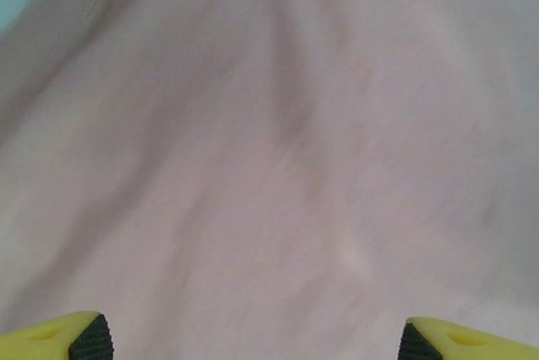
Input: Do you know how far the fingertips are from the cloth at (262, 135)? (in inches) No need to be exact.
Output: It's 6 inches.
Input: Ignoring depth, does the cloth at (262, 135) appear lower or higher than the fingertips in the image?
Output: In the image, the cloth at (262, 135) appears higher than the fingertips.
